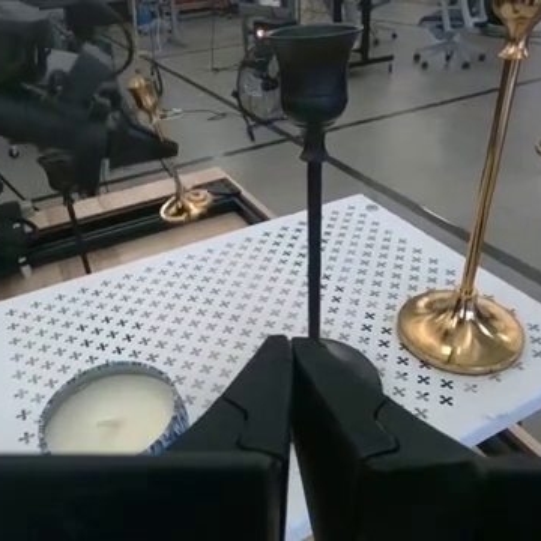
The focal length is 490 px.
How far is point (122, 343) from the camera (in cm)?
29.2
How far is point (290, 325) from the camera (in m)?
0.29
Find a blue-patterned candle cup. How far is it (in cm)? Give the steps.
Pixel: (114, 412)
Opposite edges: (44, 406), (185, 408)
Size in the image = sqrt((185 - 44)**2 + (408 - 406)**2) = 141 px
True size ~ 6.0 cm
Distance from the camera = focal length * true size / size in the image = 490 * 6.0 / 141 = 20.9 cm
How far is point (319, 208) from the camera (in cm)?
19.5
